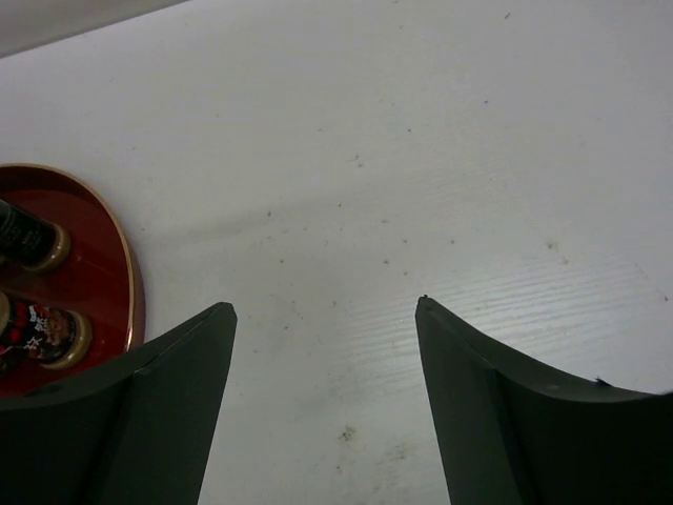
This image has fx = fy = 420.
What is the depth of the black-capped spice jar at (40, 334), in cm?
25.7
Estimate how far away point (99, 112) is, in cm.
38.0
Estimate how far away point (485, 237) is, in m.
0.270
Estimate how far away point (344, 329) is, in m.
0.263
